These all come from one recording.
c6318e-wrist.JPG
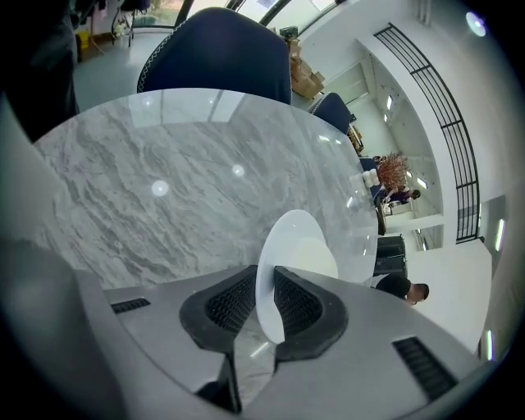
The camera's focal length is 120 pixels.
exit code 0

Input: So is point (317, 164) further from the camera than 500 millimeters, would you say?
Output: no
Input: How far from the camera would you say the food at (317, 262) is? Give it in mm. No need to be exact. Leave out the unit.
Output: 153
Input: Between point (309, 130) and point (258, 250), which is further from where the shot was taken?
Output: point (309, 130)
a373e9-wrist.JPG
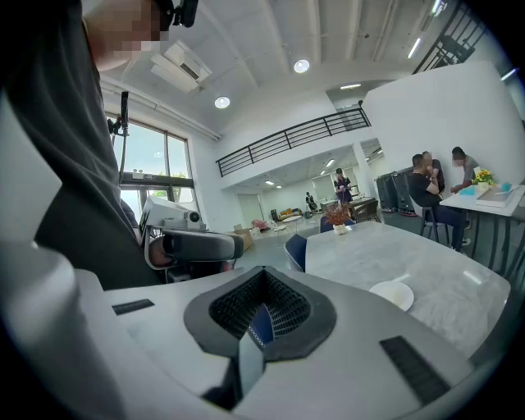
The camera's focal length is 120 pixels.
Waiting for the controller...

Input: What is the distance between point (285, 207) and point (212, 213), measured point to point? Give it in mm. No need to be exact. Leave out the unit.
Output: 3483
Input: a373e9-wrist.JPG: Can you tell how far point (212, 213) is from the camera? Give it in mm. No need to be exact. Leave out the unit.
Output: 4208
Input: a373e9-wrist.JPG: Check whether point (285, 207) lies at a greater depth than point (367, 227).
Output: yes
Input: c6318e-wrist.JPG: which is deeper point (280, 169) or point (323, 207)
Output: point (323, 207)
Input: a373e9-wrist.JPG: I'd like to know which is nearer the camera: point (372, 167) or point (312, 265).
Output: point (312, 265)
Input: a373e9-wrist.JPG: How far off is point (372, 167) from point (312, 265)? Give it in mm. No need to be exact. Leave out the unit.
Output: 5510
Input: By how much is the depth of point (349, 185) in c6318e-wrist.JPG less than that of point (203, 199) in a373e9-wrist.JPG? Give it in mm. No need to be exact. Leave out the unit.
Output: 3591
